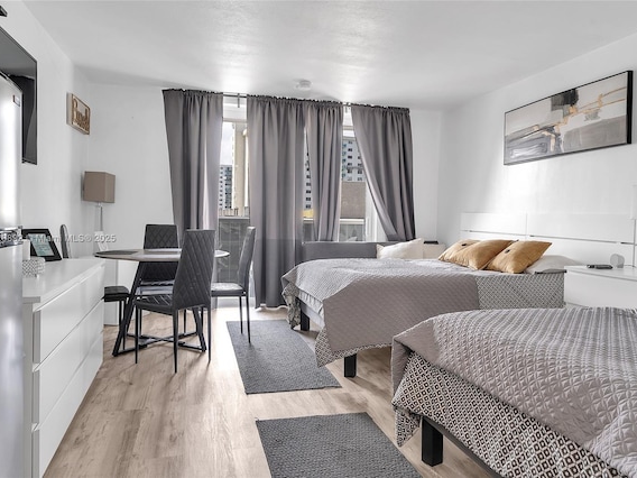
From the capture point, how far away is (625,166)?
374cm

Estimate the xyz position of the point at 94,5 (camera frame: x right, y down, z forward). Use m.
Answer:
(-1.51, -1.58, 3.45)

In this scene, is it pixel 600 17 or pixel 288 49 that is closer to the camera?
pixel 600 17

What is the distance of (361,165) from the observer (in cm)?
632

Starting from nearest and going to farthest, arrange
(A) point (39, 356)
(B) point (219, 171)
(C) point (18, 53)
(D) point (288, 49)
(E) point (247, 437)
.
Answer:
(A) point (39, 356)
(E) point (247, 437)
(C) point (18, 53)
(D) point (288, 49)
(B) point (219, 171)

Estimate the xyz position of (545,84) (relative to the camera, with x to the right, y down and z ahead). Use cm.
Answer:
(208, -141, 457)

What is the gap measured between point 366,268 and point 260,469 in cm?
219

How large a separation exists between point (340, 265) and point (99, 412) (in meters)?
2.19

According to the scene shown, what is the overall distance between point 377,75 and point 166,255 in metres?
2.63

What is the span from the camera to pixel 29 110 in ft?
10.9

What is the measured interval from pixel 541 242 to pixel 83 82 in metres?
4.63

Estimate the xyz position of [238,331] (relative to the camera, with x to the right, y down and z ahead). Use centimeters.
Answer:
(-73, 85, 463)

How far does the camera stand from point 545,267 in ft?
12.5

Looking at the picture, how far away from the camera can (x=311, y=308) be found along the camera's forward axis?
4073 millimetres

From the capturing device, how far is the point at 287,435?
2.45m

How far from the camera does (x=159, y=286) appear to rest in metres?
4.25

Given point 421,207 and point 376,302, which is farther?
point 421,207

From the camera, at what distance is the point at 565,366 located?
1400 mm

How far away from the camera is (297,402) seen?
9.56ft

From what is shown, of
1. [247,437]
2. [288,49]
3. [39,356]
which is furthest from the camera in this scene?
[288,49]

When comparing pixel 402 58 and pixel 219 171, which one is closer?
pixel 402 58

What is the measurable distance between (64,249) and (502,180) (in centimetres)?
417

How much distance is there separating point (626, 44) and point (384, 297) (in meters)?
2.67
